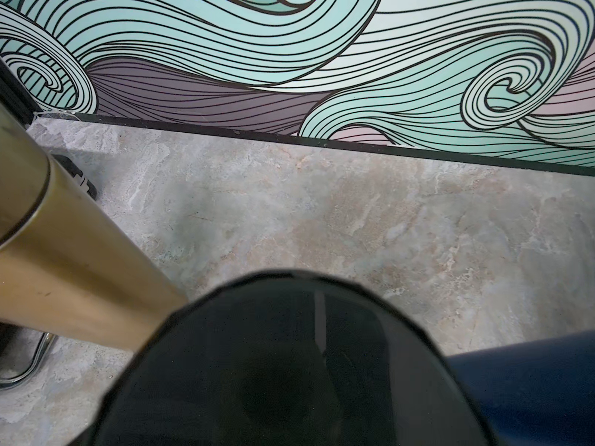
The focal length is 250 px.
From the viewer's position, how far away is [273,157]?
369 millimetres

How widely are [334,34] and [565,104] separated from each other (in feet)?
1.10

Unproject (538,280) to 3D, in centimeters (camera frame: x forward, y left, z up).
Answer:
(30.6, -28.1, -6.3)

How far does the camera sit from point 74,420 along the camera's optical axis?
201 mm

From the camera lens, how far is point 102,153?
1.138 ft

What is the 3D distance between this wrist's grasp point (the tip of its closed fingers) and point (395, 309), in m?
0.21

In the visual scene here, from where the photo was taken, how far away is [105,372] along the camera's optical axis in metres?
0.22

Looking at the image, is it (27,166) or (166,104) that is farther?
(166,104)

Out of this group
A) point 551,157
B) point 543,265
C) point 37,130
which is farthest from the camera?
point 551,157

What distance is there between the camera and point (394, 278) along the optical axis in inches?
11.44

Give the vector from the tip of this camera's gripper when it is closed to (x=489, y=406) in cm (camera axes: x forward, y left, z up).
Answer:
(2.1, -9.1, -2.6)

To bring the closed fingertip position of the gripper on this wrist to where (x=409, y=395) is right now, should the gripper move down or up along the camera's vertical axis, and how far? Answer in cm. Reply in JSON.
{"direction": "up", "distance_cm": 2.4}

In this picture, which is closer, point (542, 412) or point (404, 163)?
point (542, 412)

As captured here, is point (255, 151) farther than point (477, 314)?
Yes

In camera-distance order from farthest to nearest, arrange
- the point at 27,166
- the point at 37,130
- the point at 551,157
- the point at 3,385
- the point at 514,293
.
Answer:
1. the point at 551,157
2. the point at 37,130
3. the point at 514,293
4. the point at 3,385
5. the point at 27,166

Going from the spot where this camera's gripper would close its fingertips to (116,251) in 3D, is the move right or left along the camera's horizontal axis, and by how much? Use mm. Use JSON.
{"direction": "left", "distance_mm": 96}

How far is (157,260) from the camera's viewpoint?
278 millimetres

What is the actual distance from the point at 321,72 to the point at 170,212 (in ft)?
0.87

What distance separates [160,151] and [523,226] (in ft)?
1.67

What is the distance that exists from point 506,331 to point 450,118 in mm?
280

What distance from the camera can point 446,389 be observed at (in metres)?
0.05

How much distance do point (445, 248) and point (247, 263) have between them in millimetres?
242

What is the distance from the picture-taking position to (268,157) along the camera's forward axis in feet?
1.21

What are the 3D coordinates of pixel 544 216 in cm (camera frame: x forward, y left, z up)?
(35.4, -33.3, 0.8)

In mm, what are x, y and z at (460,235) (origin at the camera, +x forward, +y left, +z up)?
(329, -206, -15)

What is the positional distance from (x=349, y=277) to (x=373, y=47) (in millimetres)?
268

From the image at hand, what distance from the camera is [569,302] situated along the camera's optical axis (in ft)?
0.97
